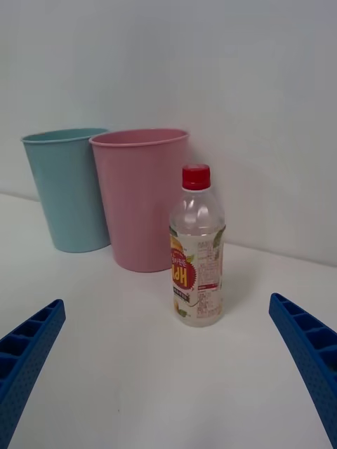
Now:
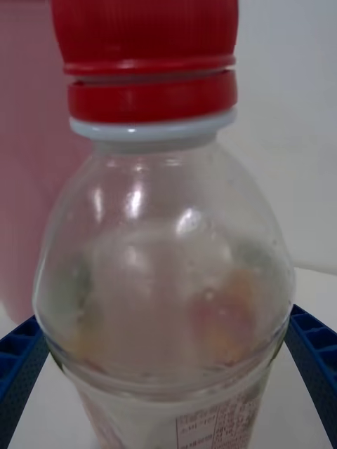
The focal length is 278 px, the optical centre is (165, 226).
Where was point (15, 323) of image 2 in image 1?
[122, 267]
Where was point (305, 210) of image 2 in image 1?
[271, 220]
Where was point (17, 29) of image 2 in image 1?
[154, 152]
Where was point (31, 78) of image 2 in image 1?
[155, 165]
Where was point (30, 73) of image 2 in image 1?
[155, 164]
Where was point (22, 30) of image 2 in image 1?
[155, 152]
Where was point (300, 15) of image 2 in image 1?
[260, 133]
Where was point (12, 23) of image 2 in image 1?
[153, 151]
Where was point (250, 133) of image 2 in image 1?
[242, 180]
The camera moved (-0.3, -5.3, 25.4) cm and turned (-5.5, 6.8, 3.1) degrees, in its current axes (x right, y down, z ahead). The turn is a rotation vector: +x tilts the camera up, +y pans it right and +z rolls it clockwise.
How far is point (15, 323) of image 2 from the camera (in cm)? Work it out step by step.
Same point in image 1: (122, 267)
Lens distortion: small
Without the rotation = (122, 267) rotated by (5.5, -6.8, -3.1) degrees = (90, 244)
Disparity in y = 244 − 323 = -79 px
Pixels from centre = 244 − 226 = 18 px
Depth = (focal length × move down − pixels from centre × move ahead) ÷ disparity = (278 × (-5.3) − 18 × 25.4) ÷ (-79) = (-1473.4 − 457.2) ÷ (-79) = -1930.6 ÷ (-79) = 24.4 cm
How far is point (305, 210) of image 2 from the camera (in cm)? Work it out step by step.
Same point in image 1: (271, 220)
Lens distortion: small
Without the rotation = (271, 220) rotated by (5.5, -6.8, -3.1) degrees = (234, 189)
Disparity in x = 234 − 305 = -71 px
Pixels from centre = 234 − 165 = 69 px
Depth = (focal length × move right − pixels from centre × move ahead) ÷ disparity = (278 × (-0.3) − 69 × 25.4) ÷ (-71) = (-83.4 − 1752.6) ÷ (-71) = -1836 ÷ (-71) = 25.9 cm
